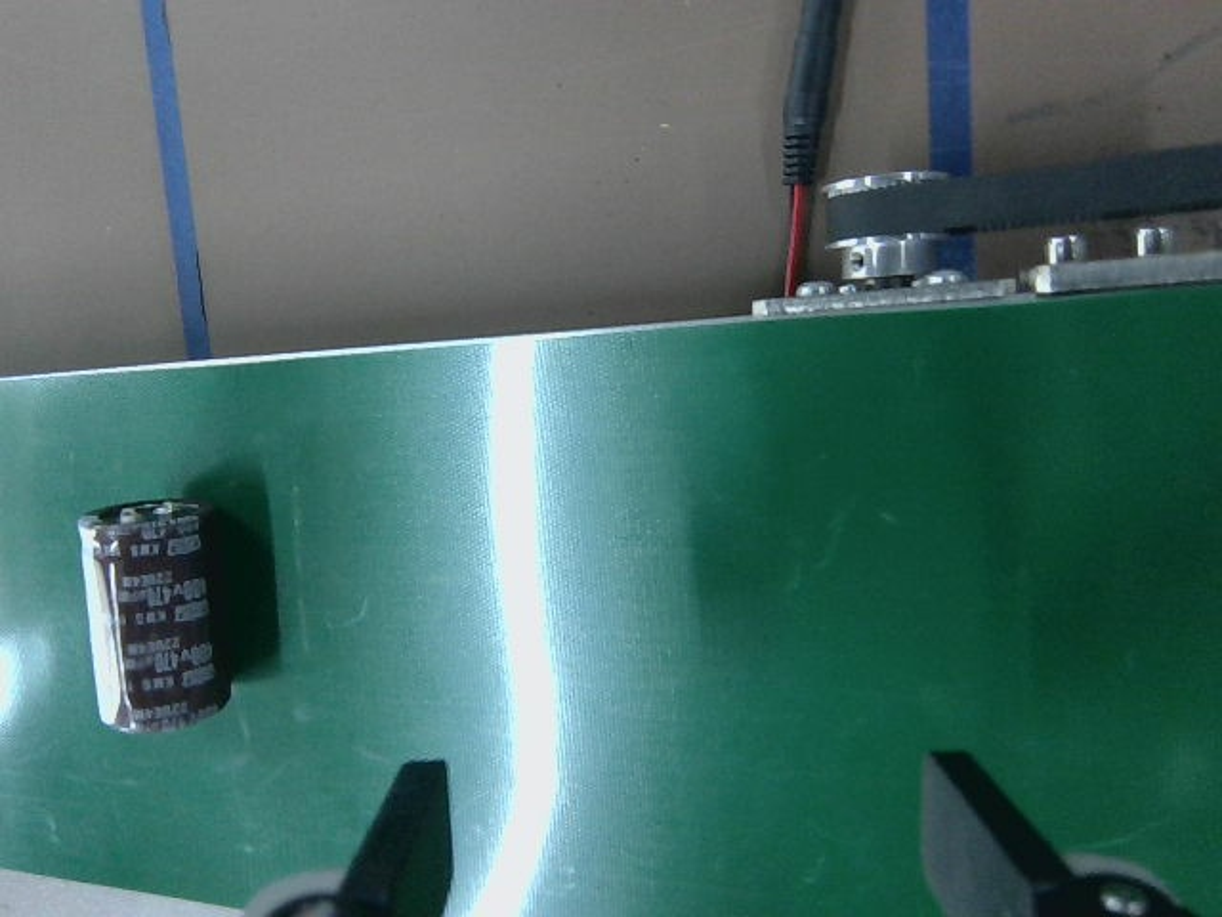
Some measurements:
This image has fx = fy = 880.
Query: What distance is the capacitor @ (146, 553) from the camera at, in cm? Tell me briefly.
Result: The capacitor @ (146, 553) sits 20.6 centimetres from the camera.
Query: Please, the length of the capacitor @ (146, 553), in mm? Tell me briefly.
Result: Tip to tip, the capacitor @ (146, 553) measures about 56 millimetres.
